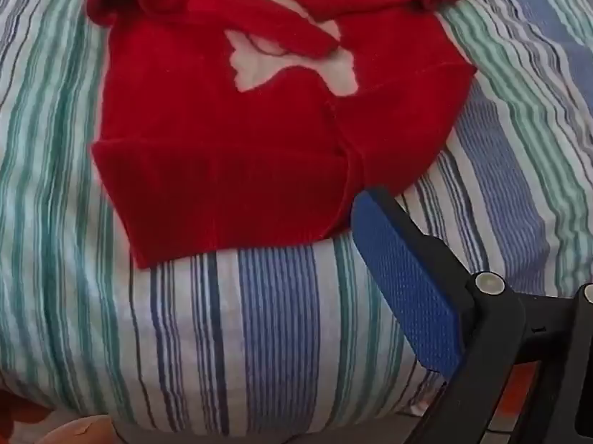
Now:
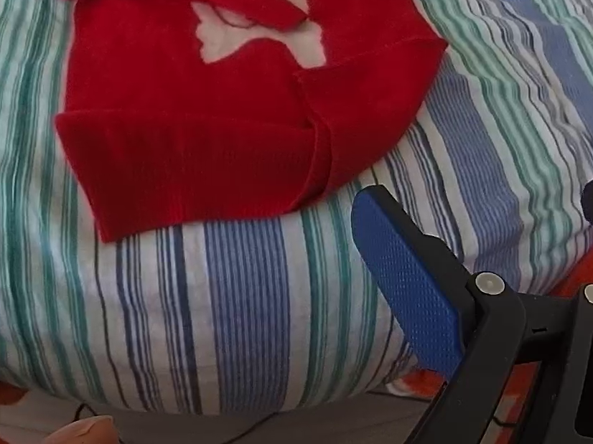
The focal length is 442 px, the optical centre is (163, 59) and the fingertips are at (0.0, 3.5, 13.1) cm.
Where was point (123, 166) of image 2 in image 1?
[158, 195]
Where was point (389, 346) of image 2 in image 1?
[415, 369]
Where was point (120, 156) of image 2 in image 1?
[156, 185]
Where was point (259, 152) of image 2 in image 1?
[293, 180]
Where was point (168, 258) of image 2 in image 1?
[202, 284]
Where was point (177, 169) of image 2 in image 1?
[212, 198]
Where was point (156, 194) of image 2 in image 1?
[191, 222]
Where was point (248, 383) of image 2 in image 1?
[277, 405]
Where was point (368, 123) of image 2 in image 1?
[399, 150]
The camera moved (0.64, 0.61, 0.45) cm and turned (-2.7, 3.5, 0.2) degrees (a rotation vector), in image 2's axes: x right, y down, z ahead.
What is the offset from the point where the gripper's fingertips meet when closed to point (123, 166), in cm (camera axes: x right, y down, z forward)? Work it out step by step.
Match in image 1: (158, 195)
Lens distortion: small
Corrected for the turn = (158, 195) rotated by (2.7, -3.5, -0.2) degrees = (132, 173)
Parallax in x = 132 − 123 = 9 px, too small to triangulate
Depth ≈ 28.3 cm
Right of the camera ≈ -2.6 cm
Down from the camera ≈ 7.1 cm
Offset = (right, down, depth) − fingertips = (-2.6, 7.1, 28.3) − (0.0, 3.5, 13.1) = (-2.6, 3.6, 15.2) cm
Would closing now pinch that exact spot? no
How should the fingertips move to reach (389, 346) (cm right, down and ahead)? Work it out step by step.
Match in image 1: (415, 369)
Lens distortion: too large to triangulate
Depth ≈ 23.3 cm
Right of the camera ≈ 16.0 cm
Down from the camera ≈ 20.3 cm
Offset = (right, down, depth) − fingertips = (16.0, 20.3, 23.3) − (0.0, 3.5, 13.1) = (16.0, 16.8, 10.2) cm
Would closing now pinch that exact spot? no
